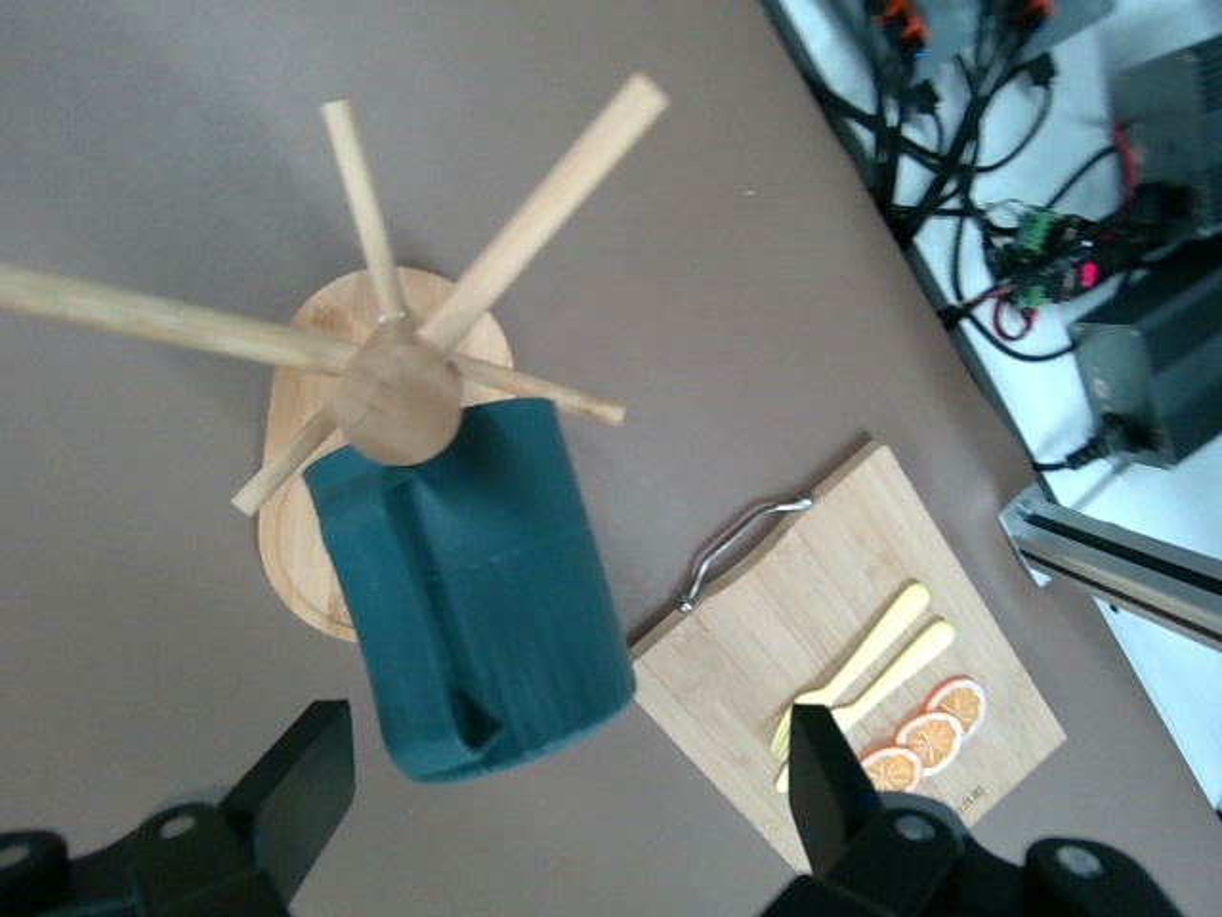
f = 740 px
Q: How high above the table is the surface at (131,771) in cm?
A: 0.0 cm.
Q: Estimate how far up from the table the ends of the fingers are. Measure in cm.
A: 29.5 cm.
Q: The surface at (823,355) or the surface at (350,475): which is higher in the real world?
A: The surface at (350,475).
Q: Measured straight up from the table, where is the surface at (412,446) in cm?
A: 29.1 cm.
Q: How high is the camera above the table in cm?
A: 43.9 cm.
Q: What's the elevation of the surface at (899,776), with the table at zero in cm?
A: 2.1 cm.
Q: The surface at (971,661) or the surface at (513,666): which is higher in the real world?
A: The surface at (513,666).
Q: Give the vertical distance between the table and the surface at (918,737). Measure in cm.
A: 2.1 cm.
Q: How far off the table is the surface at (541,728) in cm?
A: 26.5 cm.
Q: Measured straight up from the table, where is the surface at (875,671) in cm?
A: 1.8 cm.
